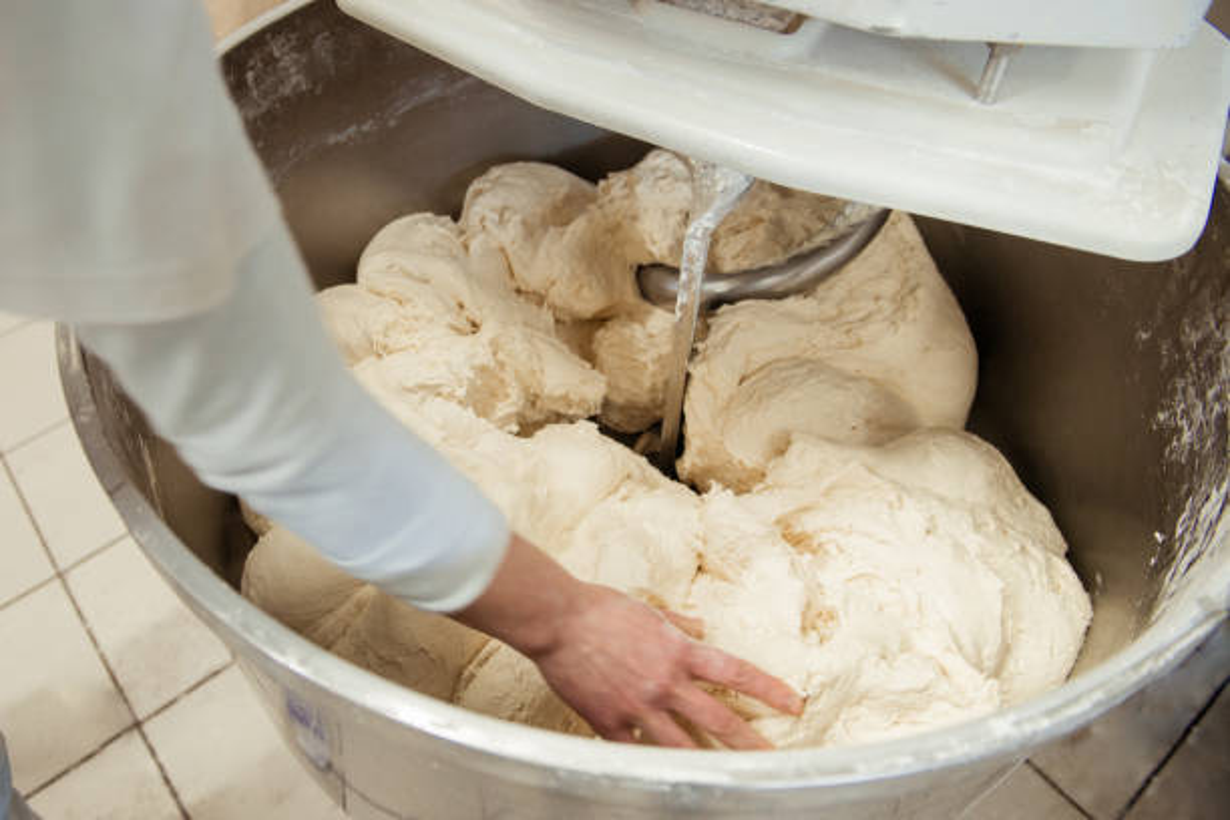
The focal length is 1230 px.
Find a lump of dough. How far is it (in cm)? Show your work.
Location: (768, 443)
Edges: (322, 310), (1088, 605)
Apparent span = √((1088 - 322)² + (605 - 310)²) = 821 px
Real span ≈ 62.0 cm
Distance from the camera = focal length × real span / apparent span = 1230 × 62.0 / 821 = 92.9 cm
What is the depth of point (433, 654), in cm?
82.9
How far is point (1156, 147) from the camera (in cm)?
74.4
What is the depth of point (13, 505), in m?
1.26
